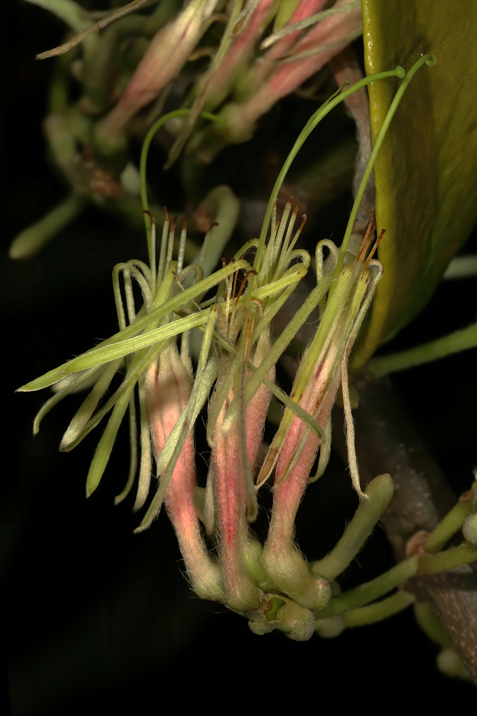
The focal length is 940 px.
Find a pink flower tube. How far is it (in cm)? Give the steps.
Pixel: (183, 476)
Endpoints: (162, 354), (202, 596)
Apparent size = √((202 − 162)² + (596 − 354)²) = 245 px
Real size ≈ 2.1 cm
Depth = focal length × real size / apparent size = 940 × 2.1 / 245 = 8.1 cm
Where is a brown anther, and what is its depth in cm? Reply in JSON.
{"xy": [366, 236], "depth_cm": 7.2}
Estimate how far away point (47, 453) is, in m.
0.100
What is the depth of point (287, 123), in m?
0.100
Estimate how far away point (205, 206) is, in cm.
9.8
